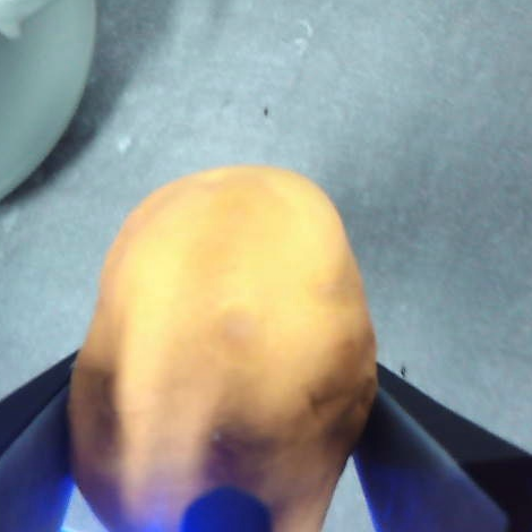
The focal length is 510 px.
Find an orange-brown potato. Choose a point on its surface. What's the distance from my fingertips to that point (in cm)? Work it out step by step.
Where the fingertips would meet: at (218, 357), depth ≈ 13.4 cm
Orange-brown potato: at (225, 368), depth ≈ 7.9 cm
Forward = object depth − fingertip depth = 7.9 − 13.4 = -5.5 cm
Right of the fingertips ≈ 0.1 cm
Down from the fingertips ≈ -0.9 cm
Straight-line distance = √(forward² + right² + down²) = √((-5.5)² + 0.1² + (-0.9)²) = 5.6 cm
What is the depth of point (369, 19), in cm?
30.9
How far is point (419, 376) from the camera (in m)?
0.272
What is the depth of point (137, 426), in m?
0.081
